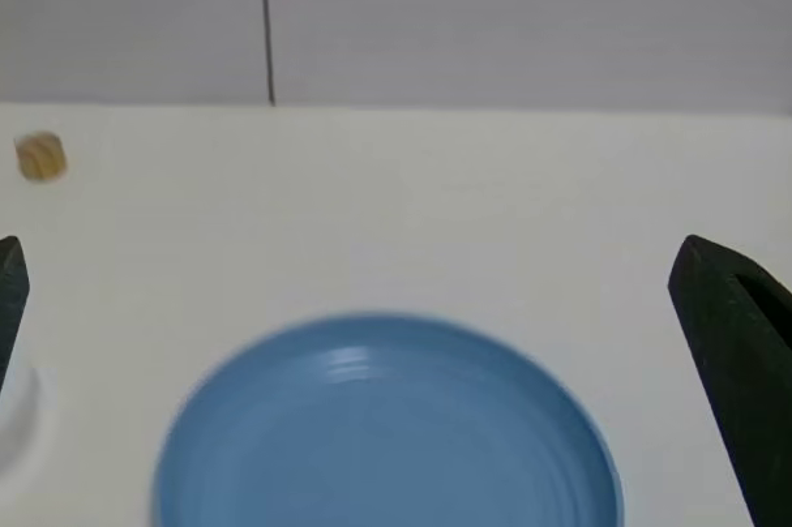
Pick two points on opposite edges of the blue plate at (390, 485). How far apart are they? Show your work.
Physical size ≈ 20.0 cm
Edge pixels: (154, 510), (620, 510)
Size in the image = 620 - 154 = 466 px
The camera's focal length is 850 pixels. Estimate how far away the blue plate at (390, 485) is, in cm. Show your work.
Distance = focal length · physical size / size in the image = 850 · 20.0 / 466 = 36.5 cm
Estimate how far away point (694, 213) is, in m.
0.54
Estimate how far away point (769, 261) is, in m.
0.50
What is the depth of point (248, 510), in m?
0.39
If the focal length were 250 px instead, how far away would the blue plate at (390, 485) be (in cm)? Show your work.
Distance = focal length · physical size / size in the image = 250 · 20.0 / 466 = 10.7 cm
